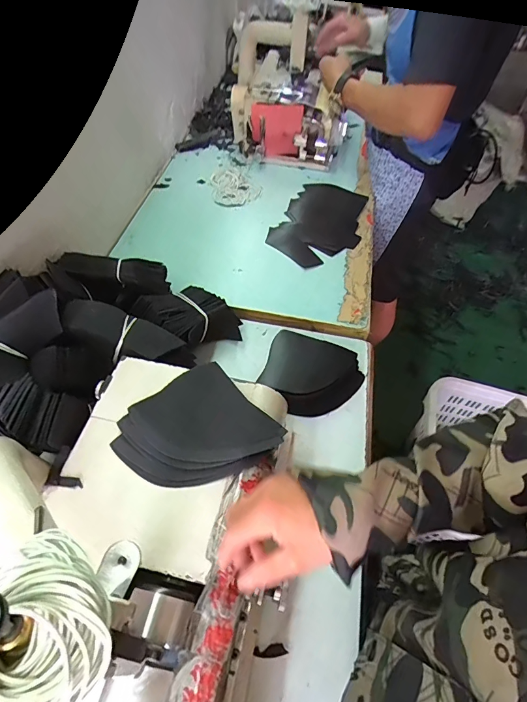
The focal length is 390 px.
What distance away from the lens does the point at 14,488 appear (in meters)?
0.284

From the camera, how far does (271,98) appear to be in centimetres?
91.9

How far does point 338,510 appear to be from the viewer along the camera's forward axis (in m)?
0.289

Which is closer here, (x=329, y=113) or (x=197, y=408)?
(x=197, y=408)

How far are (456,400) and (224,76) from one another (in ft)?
4.159

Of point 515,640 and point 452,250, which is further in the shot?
point 452,250

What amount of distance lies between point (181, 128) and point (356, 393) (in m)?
0.855

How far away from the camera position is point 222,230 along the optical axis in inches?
33.43

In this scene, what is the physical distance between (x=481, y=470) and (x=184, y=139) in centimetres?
106.8

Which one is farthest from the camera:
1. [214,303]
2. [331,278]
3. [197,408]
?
[331,278]

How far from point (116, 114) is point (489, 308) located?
1.716 meters

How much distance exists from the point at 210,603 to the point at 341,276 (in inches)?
23.87

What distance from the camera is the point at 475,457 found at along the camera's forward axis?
32.7cm

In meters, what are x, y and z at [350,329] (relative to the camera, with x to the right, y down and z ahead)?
(0.158, -0.038, 0.705)

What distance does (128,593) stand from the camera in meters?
0.340

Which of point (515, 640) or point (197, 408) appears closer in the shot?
point (515, 640)

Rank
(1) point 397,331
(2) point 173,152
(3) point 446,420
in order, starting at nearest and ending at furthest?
(2) point 173,152
(3) point 446,420
(1) point 397,331

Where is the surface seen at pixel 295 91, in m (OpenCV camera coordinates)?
(0.076, -0.625, 0.950)

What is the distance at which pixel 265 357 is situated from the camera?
0.652 m

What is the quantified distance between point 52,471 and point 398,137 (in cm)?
84.2

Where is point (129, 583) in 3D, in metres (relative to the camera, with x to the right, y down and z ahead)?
(-0.120, 0.209, 0.345)

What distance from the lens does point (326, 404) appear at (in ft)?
1.999

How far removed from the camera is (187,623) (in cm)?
33.1
